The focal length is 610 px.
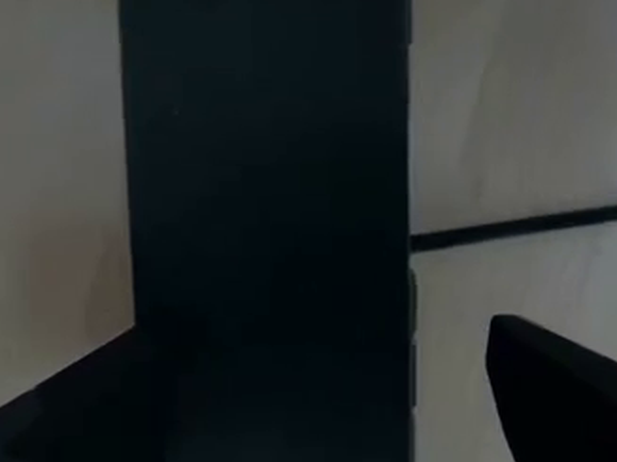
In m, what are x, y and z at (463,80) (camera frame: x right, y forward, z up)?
(0.041, 0.166, 0.040)

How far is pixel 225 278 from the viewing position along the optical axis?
4.11 inches

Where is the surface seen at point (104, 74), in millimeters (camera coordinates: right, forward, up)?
(-51, 150, 39)

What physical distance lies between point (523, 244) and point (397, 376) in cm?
8.5

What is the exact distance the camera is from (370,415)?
105 mm

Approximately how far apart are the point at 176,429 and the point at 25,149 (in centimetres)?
8.4

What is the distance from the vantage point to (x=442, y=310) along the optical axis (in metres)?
0.17

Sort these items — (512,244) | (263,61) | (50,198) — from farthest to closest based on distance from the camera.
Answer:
(512,244) > (50,198) > (263,61)

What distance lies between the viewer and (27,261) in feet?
0.49

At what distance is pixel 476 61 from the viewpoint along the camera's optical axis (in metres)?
0.17

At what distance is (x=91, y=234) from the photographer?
0.15 m

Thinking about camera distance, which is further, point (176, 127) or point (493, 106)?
point (493, 106)

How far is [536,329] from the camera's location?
3.87 inches

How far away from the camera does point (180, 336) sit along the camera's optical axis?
0.10m

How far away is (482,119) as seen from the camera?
16.8 centimetres

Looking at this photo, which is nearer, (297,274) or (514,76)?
(297,274)

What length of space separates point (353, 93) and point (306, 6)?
0.02 meters

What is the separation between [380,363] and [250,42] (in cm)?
5.8

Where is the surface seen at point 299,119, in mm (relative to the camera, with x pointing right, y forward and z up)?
(-2, 101, 18)

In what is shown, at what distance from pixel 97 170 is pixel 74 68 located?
26 millimetres

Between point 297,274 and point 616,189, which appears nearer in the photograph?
point 297,274

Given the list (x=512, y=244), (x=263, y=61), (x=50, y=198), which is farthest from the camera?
(x=512, y=244)
